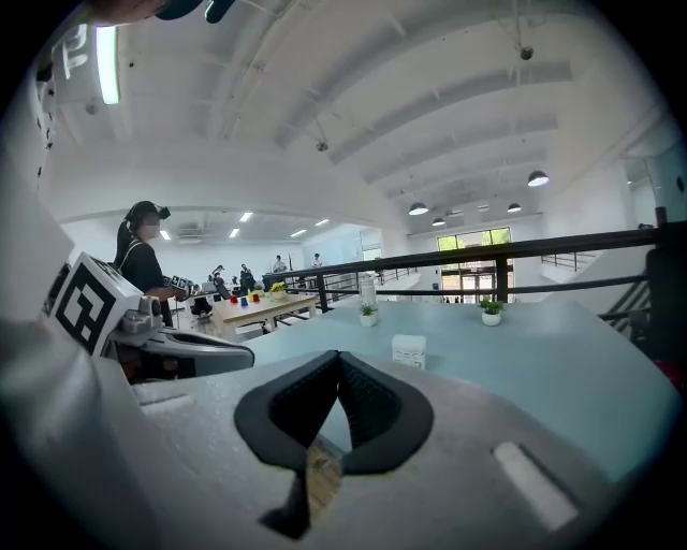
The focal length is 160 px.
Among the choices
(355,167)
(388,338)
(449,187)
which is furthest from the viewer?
(449,187)

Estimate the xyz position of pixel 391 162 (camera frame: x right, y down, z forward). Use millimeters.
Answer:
(1449, -3136, 4012)

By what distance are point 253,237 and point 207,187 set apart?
4.250 m

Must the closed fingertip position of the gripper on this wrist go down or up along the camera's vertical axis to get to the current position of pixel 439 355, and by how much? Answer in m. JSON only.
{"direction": "down", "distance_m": 0.159}

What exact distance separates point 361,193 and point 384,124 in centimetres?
215.8

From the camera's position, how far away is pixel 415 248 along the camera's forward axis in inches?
271.19

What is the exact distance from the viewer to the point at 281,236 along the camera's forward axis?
6.287 meters

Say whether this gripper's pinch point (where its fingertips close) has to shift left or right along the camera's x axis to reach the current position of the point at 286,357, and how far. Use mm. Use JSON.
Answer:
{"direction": "left", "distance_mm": 162}

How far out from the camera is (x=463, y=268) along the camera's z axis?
627.5cm

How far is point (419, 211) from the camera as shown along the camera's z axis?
3865mm

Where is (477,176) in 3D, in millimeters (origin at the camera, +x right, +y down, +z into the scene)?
(4447, -3129, 3907)

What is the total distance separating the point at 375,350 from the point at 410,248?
24.359ft

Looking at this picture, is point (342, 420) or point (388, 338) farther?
point (388, 338)

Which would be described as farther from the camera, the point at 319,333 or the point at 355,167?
the point at 355,167

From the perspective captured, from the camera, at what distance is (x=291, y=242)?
22.945ft

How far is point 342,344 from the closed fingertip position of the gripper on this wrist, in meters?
0.446

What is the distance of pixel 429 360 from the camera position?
13.58 inches

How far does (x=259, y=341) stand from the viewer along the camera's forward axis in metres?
0.583

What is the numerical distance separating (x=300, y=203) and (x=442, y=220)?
5.445 m

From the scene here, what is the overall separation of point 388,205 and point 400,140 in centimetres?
272.1

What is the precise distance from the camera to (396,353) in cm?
32.4

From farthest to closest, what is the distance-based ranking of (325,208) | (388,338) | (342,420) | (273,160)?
(325,208) > (273,160) > (388,338) > (342,420)

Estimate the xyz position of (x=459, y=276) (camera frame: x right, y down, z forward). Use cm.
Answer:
(541.2, 17.0, 640.7)

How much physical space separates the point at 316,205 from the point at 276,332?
334.7cm

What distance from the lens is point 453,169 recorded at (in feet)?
12.642

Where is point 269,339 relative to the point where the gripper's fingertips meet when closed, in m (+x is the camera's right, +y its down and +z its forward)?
(-0.271, 0.212, 0.481)

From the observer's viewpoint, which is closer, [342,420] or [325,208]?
[342,420]
